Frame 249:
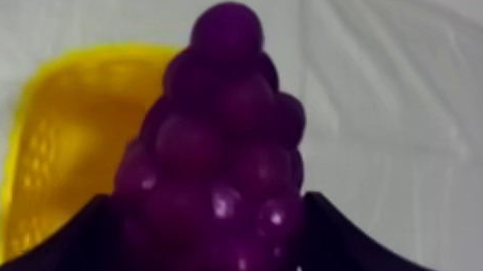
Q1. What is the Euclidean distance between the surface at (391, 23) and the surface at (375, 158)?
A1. ~16.4 cm

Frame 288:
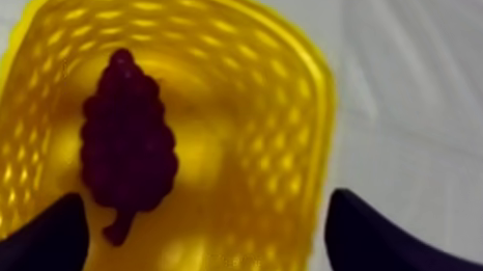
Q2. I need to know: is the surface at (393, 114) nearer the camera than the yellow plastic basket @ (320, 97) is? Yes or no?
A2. no

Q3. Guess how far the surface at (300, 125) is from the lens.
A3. ~23.3 cm

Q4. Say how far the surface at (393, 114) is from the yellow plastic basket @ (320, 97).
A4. ~17.2 cm

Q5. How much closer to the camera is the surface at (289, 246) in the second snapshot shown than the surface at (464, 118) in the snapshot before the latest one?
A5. 25.0 cm

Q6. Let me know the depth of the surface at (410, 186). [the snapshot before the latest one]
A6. ~42.0 cm

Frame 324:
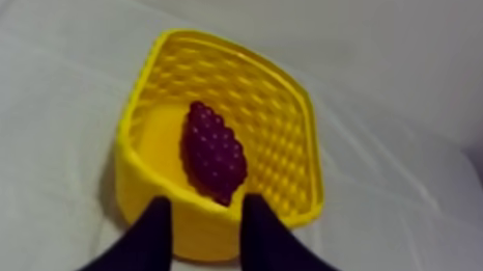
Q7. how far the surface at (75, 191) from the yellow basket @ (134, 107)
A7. ~10.8 cm

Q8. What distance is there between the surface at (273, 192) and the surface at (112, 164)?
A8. ~15.5 cm

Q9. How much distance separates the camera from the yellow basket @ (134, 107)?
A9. ~28.6 cm

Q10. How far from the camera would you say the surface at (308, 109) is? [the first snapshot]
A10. ~38.4 cm

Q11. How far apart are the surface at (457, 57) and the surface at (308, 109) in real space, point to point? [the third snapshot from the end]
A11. ~26.0 cm

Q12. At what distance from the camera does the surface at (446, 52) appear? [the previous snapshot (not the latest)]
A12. ~40.4 cm

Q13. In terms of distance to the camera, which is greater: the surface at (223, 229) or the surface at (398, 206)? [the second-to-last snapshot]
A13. the surface at (398, 206)

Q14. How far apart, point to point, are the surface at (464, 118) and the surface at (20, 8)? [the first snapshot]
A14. ~52.0 cm

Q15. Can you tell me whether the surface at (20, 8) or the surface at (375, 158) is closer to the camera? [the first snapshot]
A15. the surface at (20, 8)

